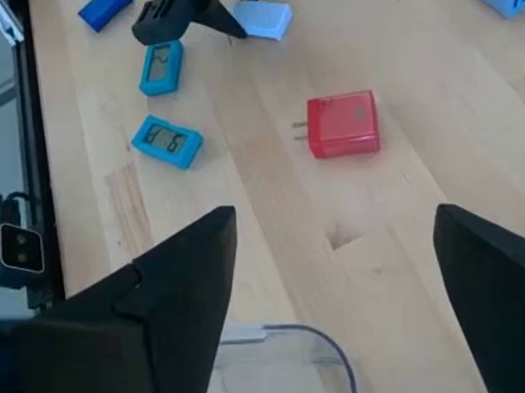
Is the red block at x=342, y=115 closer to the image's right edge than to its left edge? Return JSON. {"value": "yes"}
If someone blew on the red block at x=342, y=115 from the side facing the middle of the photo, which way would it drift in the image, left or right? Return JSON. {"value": "right"}
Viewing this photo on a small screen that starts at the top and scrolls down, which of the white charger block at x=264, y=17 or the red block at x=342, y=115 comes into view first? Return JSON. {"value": "the white charger block"}
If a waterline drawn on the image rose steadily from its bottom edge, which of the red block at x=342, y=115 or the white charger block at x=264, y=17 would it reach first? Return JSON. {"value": "the red block"}
